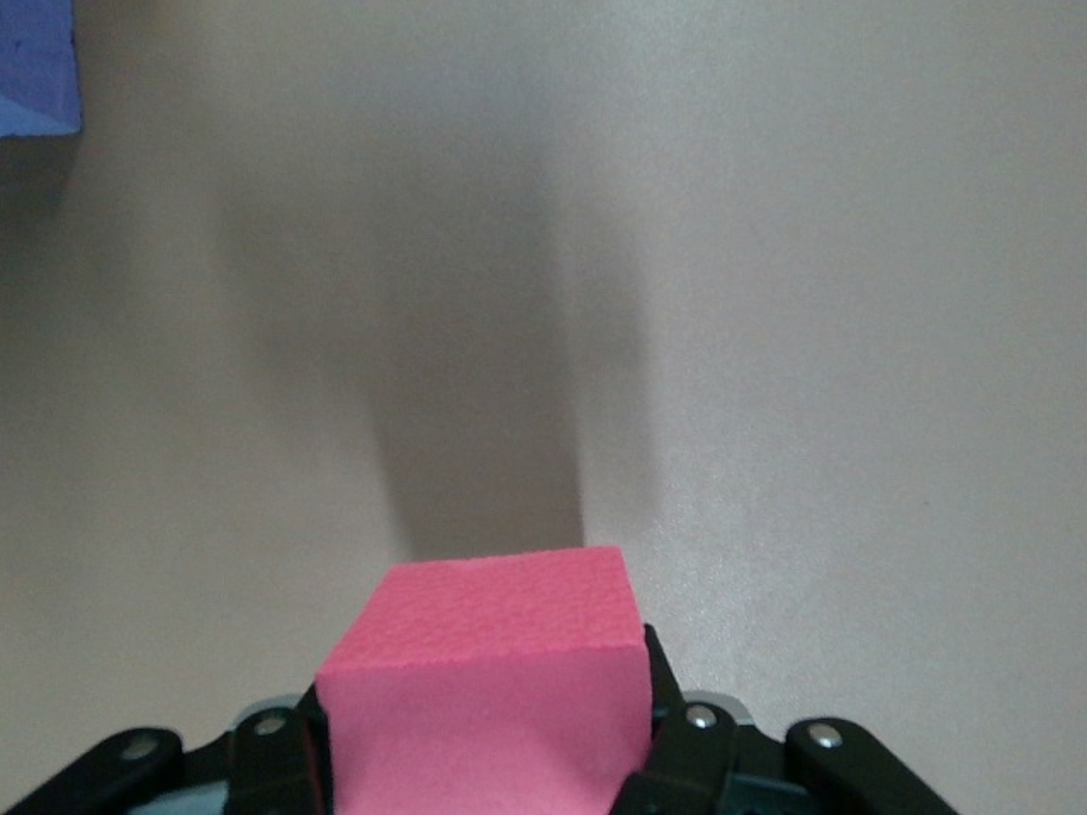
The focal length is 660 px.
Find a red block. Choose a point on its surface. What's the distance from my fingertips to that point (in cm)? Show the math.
Where the fingertips would meet: pixel (504, 649), depth ≈ 16.4 cm
Red block: pixel (484, 688), depth ≈ 11.4 cm
Ahead = object depth - fingertip depth = 11.4 - 16.4 = -5.0 cm
Right of the fingertips ≈ 0.0 cm
Down from the fingertips ≈ -1.1 cm
Total distance = √(ahead² + right² + down²) = √((-5.0)² + 0.0² + (-1.1)²) = 5.1 cm
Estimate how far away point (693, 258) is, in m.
0.22
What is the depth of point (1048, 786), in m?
0.23
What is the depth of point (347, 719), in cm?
11.6
